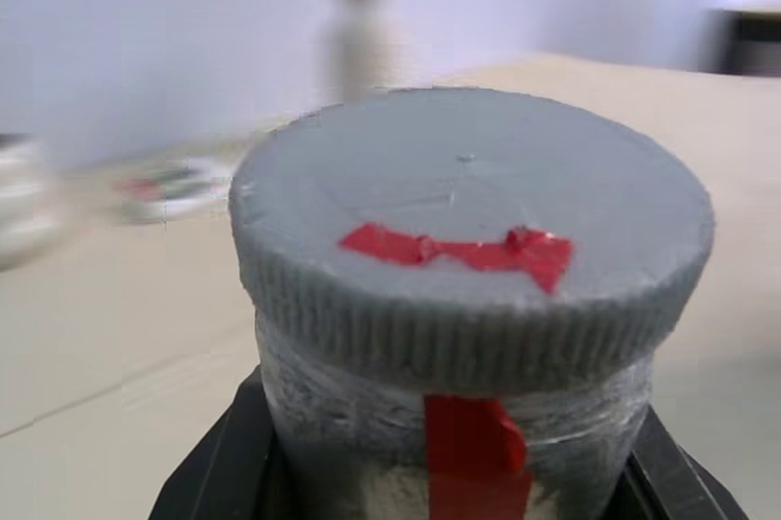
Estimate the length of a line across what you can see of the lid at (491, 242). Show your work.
True size: about 4.8 cm
Edges: (236, 242), (711, 242)
Size in pixels = 711 - 236 = 475 px
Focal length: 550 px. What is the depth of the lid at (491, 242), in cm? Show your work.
Depth = focal length * true size / size in pixels = 550 * 4.8 / 475 = 5.6 cm
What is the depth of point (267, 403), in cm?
6.6
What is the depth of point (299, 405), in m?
0.058
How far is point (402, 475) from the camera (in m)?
0.056
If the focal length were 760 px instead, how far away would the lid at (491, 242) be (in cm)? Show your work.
Depth = focal length * true size / size in pixels = 760 * 4.8 / 475 = 7.7 cm
